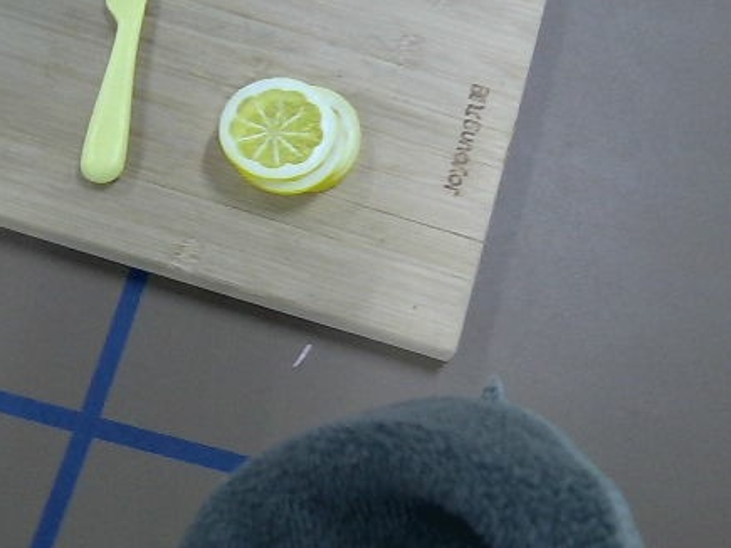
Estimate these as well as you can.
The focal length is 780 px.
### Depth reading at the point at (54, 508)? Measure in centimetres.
36.2 cm

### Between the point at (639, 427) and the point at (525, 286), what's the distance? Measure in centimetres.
9.4 cm

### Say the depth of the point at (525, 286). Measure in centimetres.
42.3 cm

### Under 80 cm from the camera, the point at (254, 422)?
Yep

